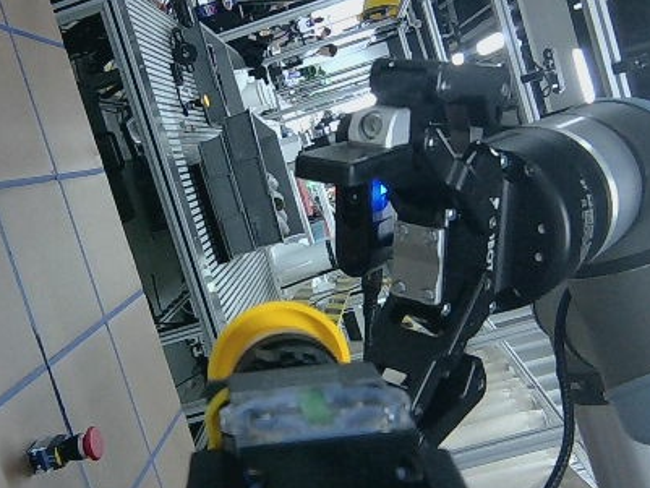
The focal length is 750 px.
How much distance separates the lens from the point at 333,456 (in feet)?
0.451

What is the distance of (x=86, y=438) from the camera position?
847 millimetres

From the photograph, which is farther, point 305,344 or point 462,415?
point 462,415

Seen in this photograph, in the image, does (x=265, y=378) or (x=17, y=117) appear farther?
(x=17, y=117)

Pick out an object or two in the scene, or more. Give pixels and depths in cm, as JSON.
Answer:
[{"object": "button", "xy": [68, 449], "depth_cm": 84.6}]

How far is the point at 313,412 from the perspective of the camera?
5.71 inches

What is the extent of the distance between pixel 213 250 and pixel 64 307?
115.4 centimetres

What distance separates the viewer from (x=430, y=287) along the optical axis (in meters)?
0.284

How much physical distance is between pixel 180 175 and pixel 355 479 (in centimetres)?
197.0

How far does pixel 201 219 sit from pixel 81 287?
1.050 metres

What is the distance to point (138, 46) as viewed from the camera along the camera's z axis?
1957 mm

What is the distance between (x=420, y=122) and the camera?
0.258 m

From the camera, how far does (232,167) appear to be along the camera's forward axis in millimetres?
2272

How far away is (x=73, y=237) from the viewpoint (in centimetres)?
115.2

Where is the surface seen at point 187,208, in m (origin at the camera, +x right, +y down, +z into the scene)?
(-0.380, -0.098, 2.050)

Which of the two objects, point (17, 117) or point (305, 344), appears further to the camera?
point (17, 117)

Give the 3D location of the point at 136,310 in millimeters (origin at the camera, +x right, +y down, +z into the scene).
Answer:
(-341, 121, 1344)

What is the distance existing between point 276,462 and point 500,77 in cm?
19.4
